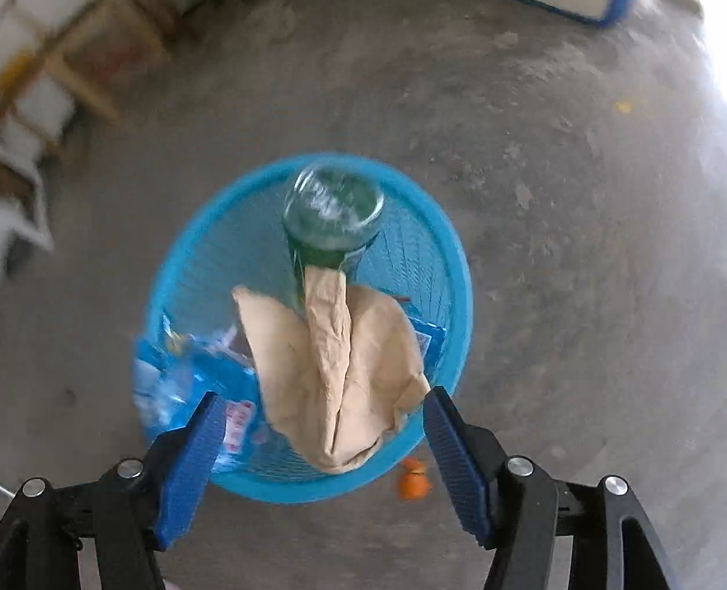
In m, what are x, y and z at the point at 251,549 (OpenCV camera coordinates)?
(-0.138, 0.336, 0.369)

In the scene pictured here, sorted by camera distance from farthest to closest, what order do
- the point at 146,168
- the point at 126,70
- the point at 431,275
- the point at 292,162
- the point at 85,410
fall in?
the point at 126,70 > the point at 146,168 > the point at 85,410 > the point at 292,162 > the point at 431,275

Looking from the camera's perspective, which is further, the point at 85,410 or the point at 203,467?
the point at 85,410

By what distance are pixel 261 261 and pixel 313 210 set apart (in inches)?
4.54

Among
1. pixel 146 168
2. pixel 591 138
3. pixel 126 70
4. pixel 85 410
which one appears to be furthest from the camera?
pixel 126 70

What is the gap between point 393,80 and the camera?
0.57 meters

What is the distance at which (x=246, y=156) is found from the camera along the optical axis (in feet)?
2.00

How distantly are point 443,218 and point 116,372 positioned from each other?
620mm

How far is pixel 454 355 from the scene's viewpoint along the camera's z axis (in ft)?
0.62

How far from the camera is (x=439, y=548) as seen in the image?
1.053 ft

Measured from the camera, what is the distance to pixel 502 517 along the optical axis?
6.4cm

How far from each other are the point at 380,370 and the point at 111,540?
0.533 ft

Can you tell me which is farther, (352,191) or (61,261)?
(61,261)

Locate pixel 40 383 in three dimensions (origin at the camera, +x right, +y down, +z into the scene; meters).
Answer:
(-0.799, 0.218, 0.609)

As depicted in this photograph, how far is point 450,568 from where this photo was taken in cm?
30.8

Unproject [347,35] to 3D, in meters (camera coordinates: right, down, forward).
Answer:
(-0.018, -0.597, 0.674)

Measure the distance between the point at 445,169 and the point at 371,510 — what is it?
1.472 ft

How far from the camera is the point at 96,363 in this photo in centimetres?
55.9

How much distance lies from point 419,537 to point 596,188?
492 millimetres

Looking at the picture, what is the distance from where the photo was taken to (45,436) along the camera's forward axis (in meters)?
0.55

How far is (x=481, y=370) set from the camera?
0.38 metres

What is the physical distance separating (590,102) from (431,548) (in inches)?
26.88

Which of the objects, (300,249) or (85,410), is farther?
(85,410)
